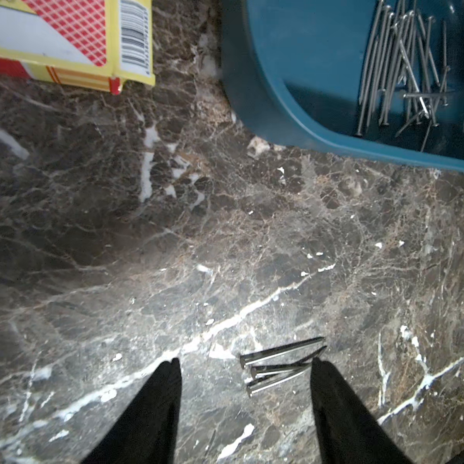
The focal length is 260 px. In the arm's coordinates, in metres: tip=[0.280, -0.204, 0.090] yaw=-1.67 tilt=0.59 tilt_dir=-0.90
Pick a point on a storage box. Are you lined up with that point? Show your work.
Storage box: at (72, 42)
Where the gripper would land: (195, 304)
Offset right in the image ≈ -0.055 m
Offset up in the image ≈ 0.122 m
Image right, in the arm's axes = (cos(yaw), sin(yaw)) = (cos(-1.67), sin(-1.67)) = (-0.099, -0.995)
Image up, in the arm's axes = (-sin(yaw), cos(yaw)) = (0.995, -0.099)
Move = offset right × image right + offset up × image up = -0.055 × (-0.099, -0.995) + 0.122 × (0.995, -0.099) = (0.127, 0.043) m
Target = tip + move = (0.280, -0.204) + (0.127, 0.043) = (0.407, -0.161) m
Length of the move = √(0.127² + 0.043²) = 0.134 m
Lined up (within 0.02 m)? 0.134 ≥ 0.02, so no
